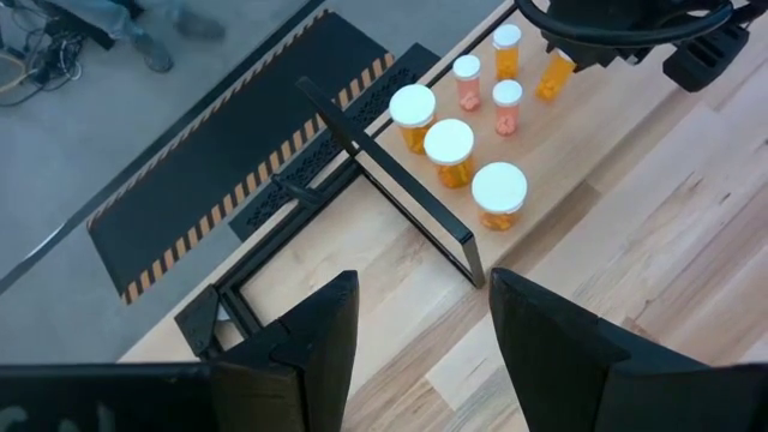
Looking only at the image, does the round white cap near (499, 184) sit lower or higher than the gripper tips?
higher
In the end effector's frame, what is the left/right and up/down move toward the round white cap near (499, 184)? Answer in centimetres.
8.4 cm to the right, 2.8 cm down
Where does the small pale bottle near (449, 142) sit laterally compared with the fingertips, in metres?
0.045 m to the right
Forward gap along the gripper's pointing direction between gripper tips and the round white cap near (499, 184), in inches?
roughly 8.8 in
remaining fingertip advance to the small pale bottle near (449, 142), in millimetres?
roughly 260 mm
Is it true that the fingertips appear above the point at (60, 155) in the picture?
no
